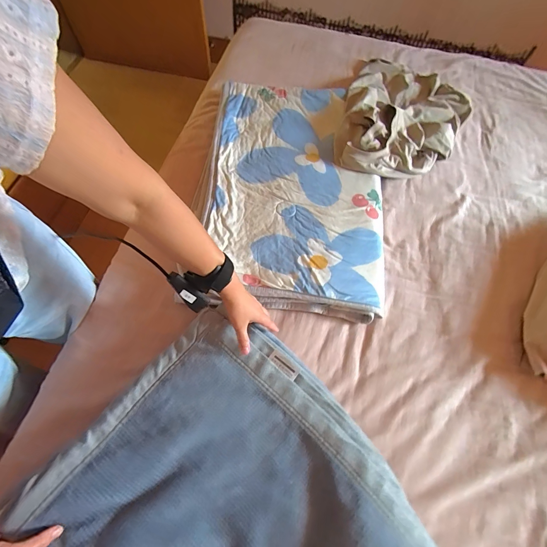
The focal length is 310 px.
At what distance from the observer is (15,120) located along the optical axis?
0.207 metres

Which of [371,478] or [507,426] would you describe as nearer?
[371,478]

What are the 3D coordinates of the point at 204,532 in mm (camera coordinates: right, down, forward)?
(-99, 373, 438)

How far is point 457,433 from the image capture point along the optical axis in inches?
22.57

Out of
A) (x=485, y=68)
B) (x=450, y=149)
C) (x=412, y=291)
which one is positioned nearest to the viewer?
(x=412, y=291)

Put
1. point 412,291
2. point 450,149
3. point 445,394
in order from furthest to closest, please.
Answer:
point 450,149
point 412,291
point 445,394

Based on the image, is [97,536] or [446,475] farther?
[446,475]

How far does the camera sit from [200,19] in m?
1.527

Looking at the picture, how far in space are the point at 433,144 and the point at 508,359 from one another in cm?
56.8

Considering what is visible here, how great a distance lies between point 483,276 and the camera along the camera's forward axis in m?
0.714

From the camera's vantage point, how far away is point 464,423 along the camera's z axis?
581 millimetres

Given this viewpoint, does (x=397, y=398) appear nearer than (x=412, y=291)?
Yes

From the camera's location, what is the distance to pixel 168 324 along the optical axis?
630 millimetres

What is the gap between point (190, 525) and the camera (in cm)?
43.8

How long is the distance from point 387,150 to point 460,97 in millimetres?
360

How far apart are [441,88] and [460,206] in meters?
0.445

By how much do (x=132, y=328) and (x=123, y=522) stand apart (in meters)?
0.315

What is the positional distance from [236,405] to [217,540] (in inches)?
6.99

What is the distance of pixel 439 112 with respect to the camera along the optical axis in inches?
35.73

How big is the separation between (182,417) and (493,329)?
2.152 feet

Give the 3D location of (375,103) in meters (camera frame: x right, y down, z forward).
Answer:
(0.297, -0.496, 0.888)

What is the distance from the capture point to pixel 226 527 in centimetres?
44.5

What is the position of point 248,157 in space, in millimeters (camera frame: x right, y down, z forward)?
(-64, -301, 789)
